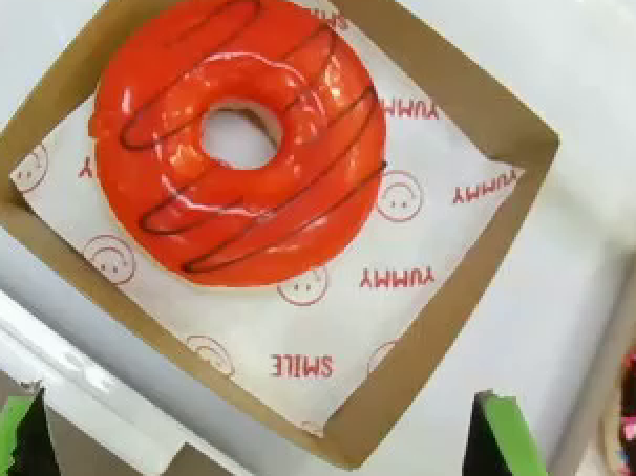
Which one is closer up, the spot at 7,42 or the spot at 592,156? spot at 7,42
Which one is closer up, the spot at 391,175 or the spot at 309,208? spot at 309,208
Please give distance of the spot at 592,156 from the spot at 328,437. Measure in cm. 14.7
